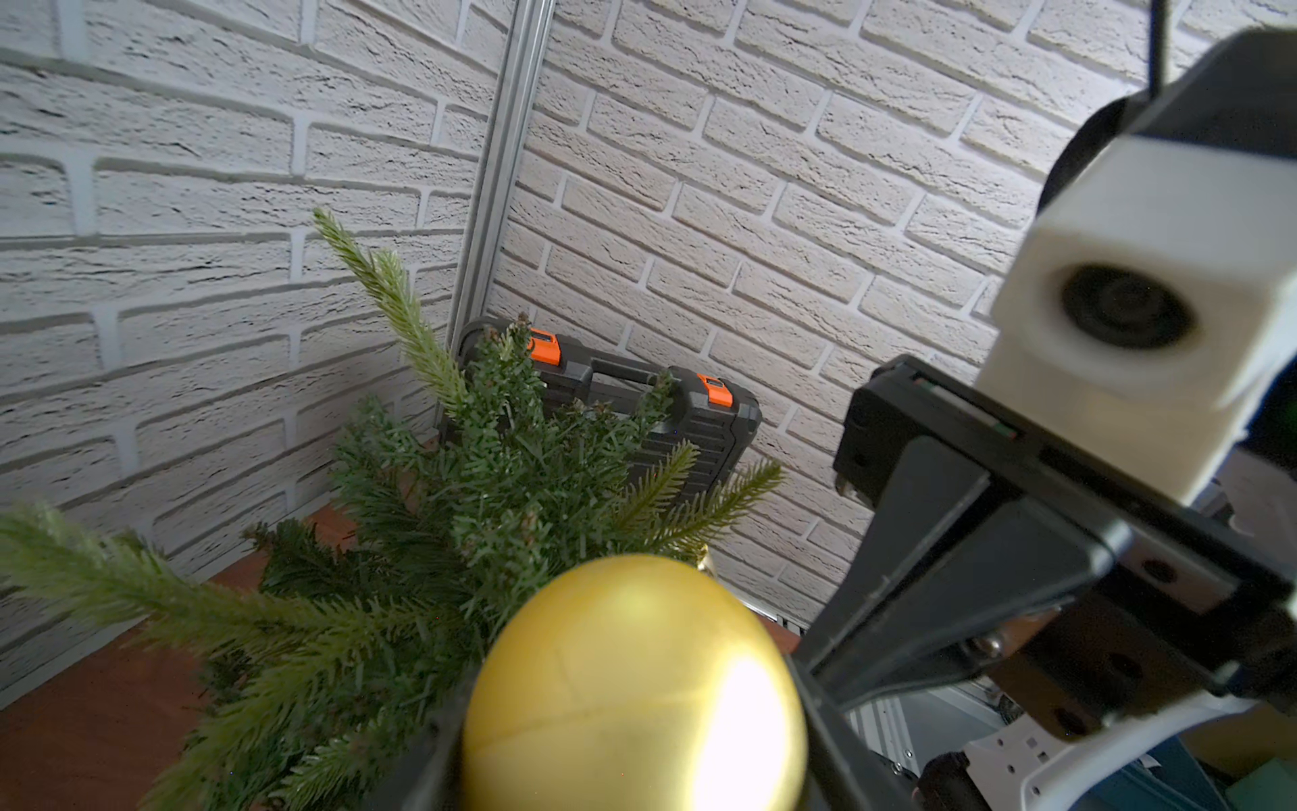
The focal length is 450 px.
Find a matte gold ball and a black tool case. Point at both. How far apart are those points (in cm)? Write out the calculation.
Matte gold ball: at (646, 736), depth ~ 6.8 cm
Black tool case: at (713, 418), depth ~ 56.4 cm
Difference across the image ~ 10.2 cm
Depth difference = 56.4 - 6.8 = 49.6 cm
Distance = sqrt(difference across the image**2 + depth difference**2) = sqrt(10.2**2 + 49.6**2) = 50.6 cm
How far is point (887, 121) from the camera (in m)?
0.521
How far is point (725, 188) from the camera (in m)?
0.592
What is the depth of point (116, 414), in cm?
34.6
